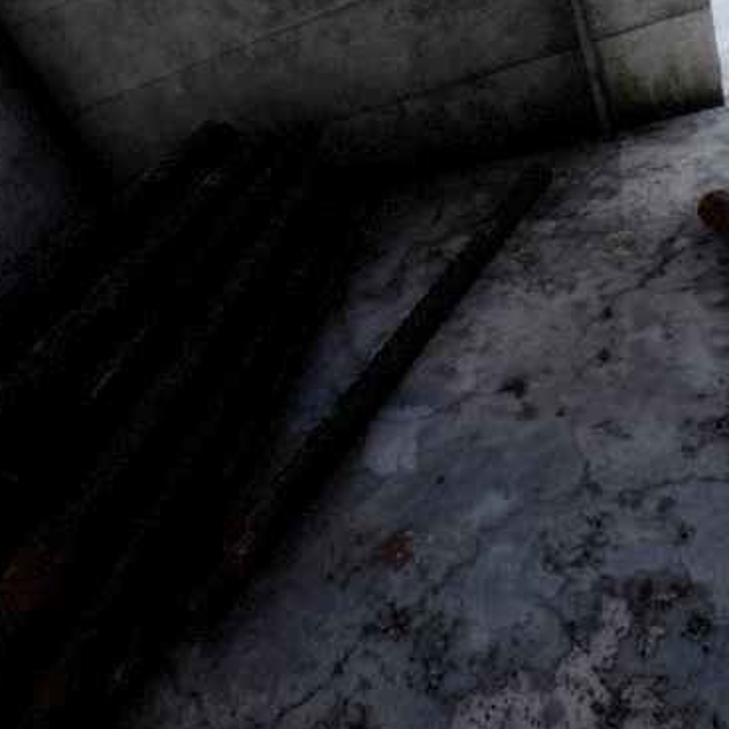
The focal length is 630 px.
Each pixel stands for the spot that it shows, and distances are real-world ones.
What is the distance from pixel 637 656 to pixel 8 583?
346cm

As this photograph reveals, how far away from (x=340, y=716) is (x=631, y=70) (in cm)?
685

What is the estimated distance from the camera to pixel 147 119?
30.5 feet

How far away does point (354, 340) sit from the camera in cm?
642

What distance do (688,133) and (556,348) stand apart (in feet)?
11.7

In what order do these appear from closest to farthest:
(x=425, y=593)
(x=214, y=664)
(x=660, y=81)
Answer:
(x=425, y=593)
(x=214, y=664)
(x=660, y=81)

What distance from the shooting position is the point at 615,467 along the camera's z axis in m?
4.11

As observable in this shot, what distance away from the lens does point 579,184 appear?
677 cm

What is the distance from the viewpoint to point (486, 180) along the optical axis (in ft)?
25.5

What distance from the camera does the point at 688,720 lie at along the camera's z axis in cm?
307

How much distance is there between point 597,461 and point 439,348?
75.9 inches

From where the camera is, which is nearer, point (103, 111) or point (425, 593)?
point (425, 593)

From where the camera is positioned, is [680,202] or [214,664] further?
[680,202]

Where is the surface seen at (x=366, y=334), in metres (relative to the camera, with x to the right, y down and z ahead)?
(0.04, -0.33, 6.40)

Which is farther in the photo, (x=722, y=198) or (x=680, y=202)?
(x=680, y=202)

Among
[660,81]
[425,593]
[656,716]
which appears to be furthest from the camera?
[660,81]

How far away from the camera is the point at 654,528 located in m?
3.73

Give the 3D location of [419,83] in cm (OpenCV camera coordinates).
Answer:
(72, -361, 761)

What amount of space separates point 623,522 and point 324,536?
2057mm

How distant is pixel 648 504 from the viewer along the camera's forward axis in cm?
384

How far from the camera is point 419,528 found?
4469 millimetres

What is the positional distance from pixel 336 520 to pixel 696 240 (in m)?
3.84

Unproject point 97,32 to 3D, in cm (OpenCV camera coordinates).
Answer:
(-370, -464, 848)
